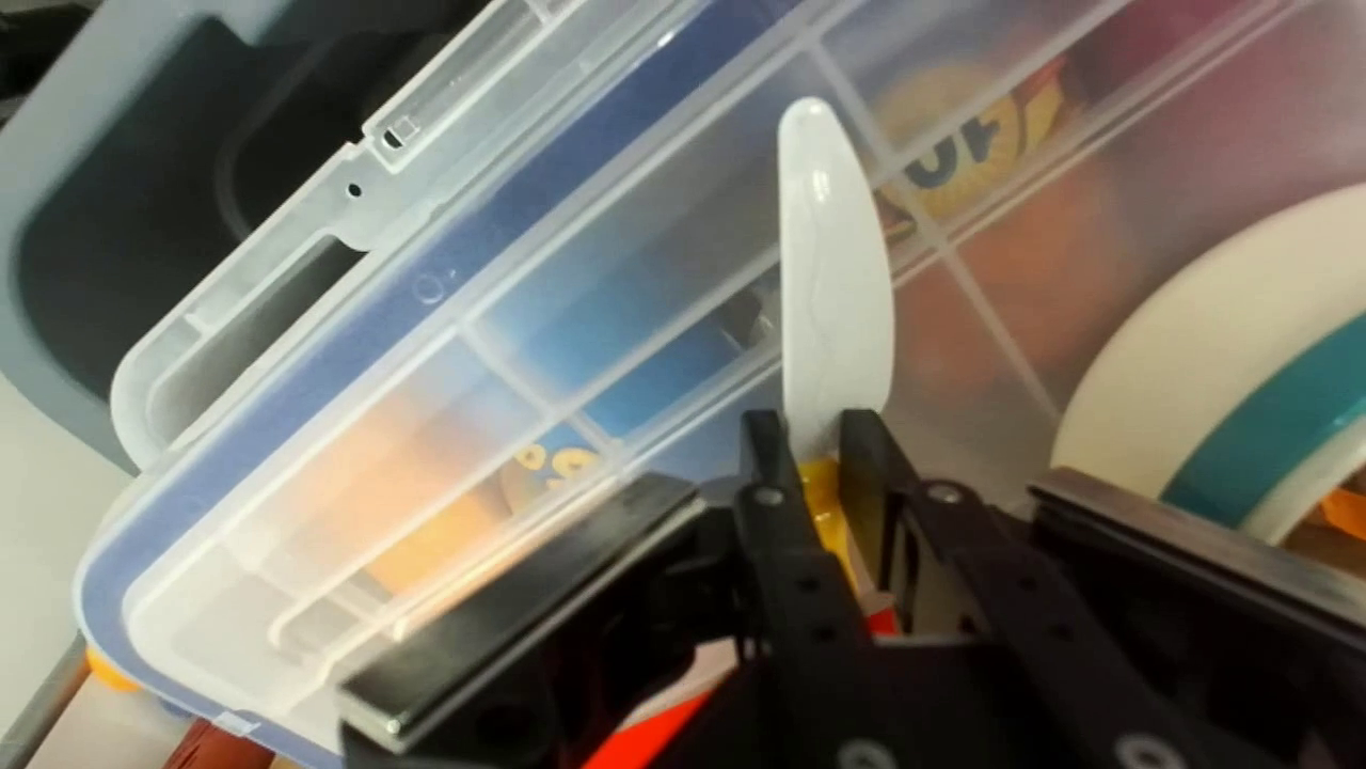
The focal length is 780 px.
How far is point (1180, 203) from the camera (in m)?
0.16
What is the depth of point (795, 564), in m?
0.10
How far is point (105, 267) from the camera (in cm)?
25.9
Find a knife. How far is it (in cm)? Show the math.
Location: (834, 287)
Opposite edges: (781, 344), (893, 343)
Size in pixels = √((893 - 781)² + (344 - 343)²) = 112 px
True size ≈ 2.3 cm
Depth = focal length · true size / size in pixels = 780 · 2.3 / 112 = 16.0 cm
